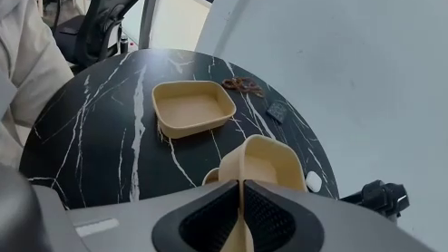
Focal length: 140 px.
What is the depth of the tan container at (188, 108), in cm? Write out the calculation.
Physical size: about 16.3 cm
Edges: (157, 114), (227, 95)
Apparent size = sqrt((227 - 157)^2 + (114 - 95)^2) = 73 px
Distance = focal length * physical size / apparent size = 140 * 16.3 / 73 = 31.3 cm
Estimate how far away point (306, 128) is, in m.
0.499
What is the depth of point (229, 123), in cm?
33.0
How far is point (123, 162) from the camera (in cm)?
17.1
